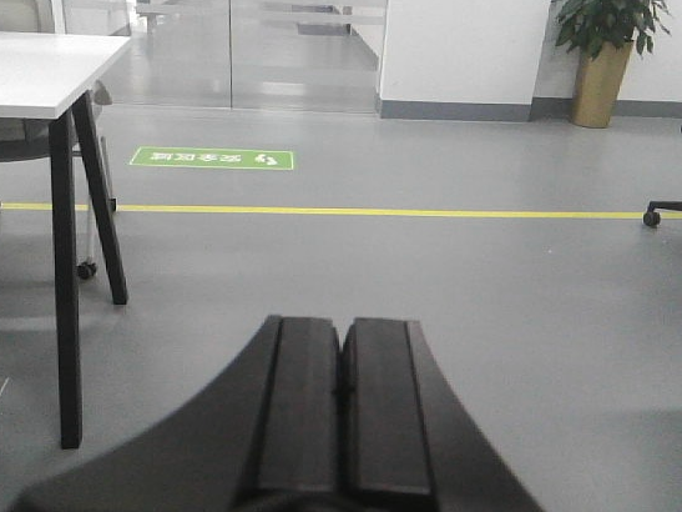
The distance from the camera to the spot at 84,121 comes out to 1.40 metres.
Of the two, the spot at 1,5 and the spot at 323,205, the one nearest the camera is the spot at 1,5.
The straight-line distance between the spot at 1,5 and the spot at 39,281 is 0.78 metres.
